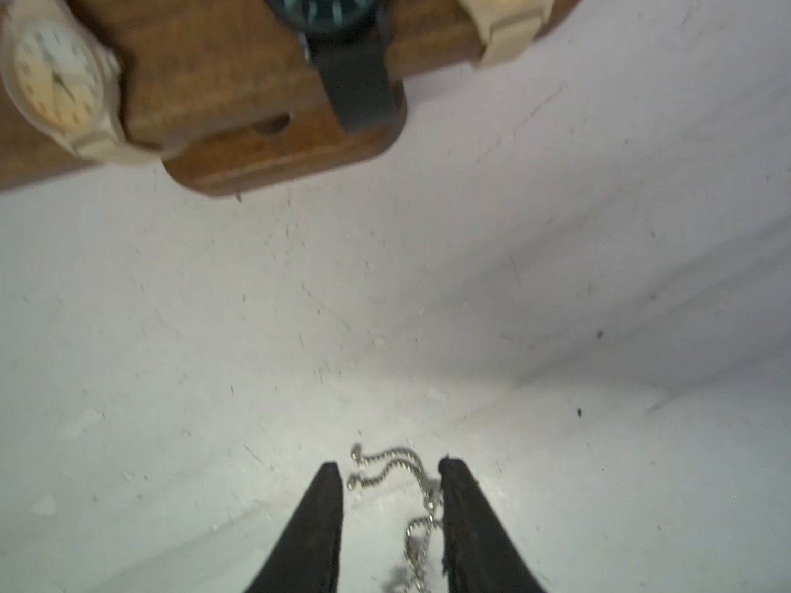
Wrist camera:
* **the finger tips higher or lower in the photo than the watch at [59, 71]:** lower
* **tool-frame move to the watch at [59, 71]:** 100mm to the left, 92mm up and 57mm forward
